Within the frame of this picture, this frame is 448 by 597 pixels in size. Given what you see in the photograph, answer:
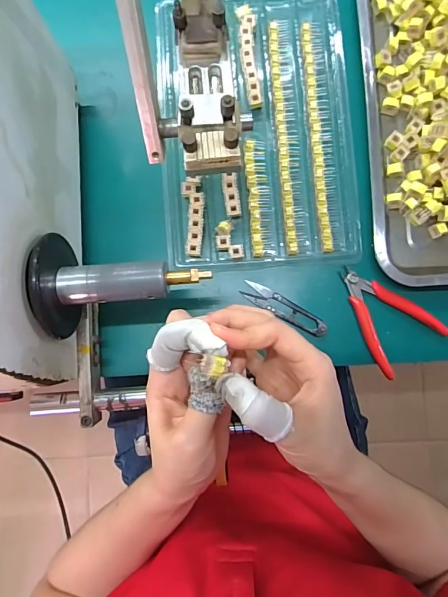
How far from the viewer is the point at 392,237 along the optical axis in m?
0.435

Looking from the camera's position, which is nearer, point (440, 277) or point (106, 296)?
point (106, 296)

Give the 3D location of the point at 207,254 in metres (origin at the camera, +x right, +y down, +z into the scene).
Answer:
(-0.018, -0.049, 0.439)

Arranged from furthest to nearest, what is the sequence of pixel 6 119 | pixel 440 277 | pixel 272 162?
pixel 272 162 > pixel 440 277 > pixel 6 119

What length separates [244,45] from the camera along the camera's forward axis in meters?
0.435

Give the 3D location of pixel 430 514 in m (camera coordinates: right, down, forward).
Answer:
(0.169, 0.176, 0.324)

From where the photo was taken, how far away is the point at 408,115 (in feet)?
1.412

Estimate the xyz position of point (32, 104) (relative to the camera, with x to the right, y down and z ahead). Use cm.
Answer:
(-15.6, -15.9, 32.0)

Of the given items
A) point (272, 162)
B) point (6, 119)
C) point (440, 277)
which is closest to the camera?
point (6, 119)

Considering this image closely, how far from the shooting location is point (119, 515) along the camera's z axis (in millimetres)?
313

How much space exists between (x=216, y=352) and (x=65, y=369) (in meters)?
0.182

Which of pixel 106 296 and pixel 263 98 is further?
pixel 263 98

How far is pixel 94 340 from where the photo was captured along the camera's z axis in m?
0.402

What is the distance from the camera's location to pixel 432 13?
16.28 inches

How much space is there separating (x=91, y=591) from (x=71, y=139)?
1.365 feet

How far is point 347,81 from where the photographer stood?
0.437 metres

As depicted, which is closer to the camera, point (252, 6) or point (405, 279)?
point (405, 279)

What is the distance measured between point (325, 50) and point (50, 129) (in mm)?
311

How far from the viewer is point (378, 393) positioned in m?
1.218

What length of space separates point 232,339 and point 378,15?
437mm

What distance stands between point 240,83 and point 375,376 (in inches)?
39.84

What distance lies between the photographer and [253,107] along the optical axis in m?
0.447

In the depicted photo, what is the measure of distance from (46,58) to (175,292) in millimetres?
249
